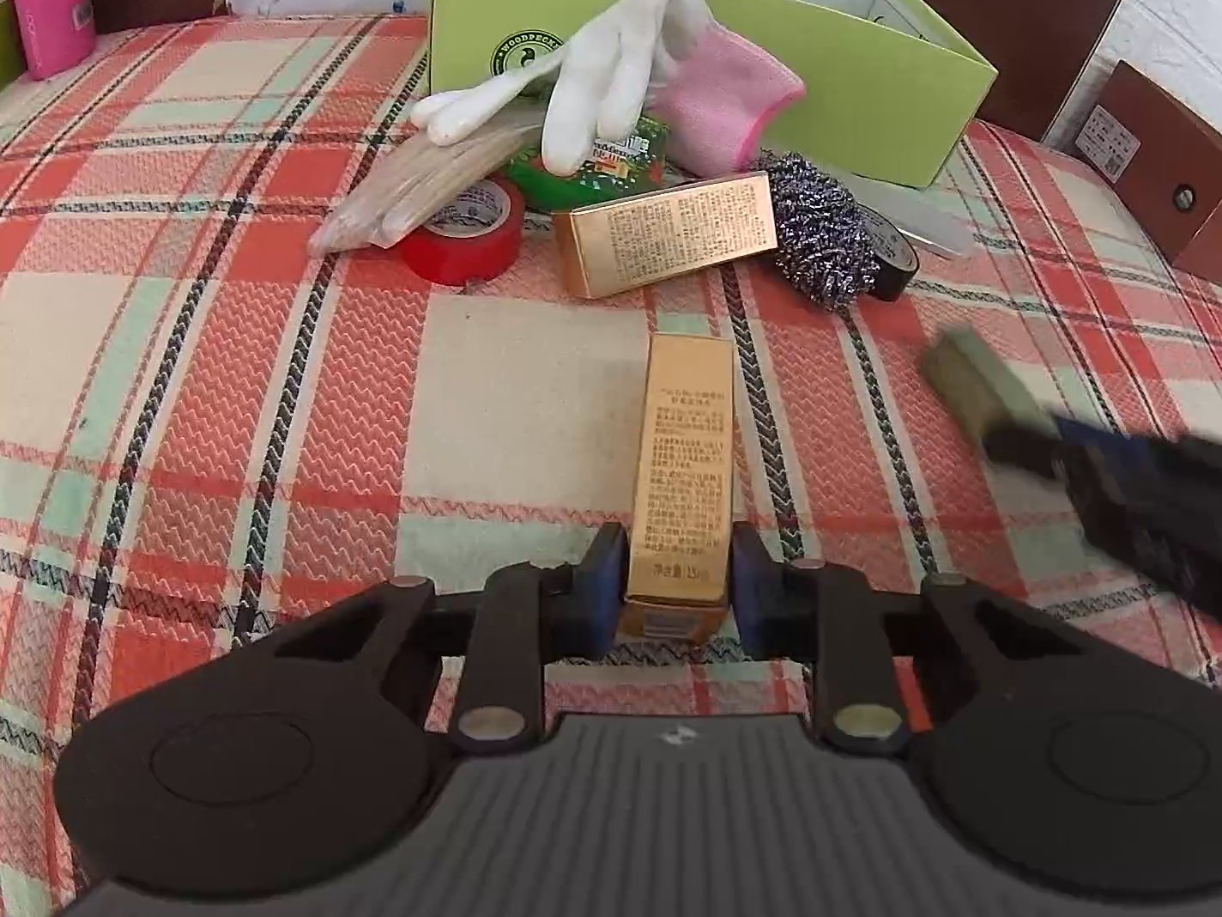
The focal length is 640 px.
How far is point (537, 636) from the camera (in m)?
0.08
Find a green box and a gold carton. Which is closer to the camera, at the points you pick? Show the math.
Green box: pixel (858, 85), depth ≈ 28.0 cm
Gold carton: pixel (681, 471), depth ≈ 14.3 cm
Compare the depths: 14.3 < 28.0
Answer: gold carton
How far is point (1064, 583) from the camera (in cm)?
20.3
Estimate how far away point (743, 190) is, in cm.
22.8
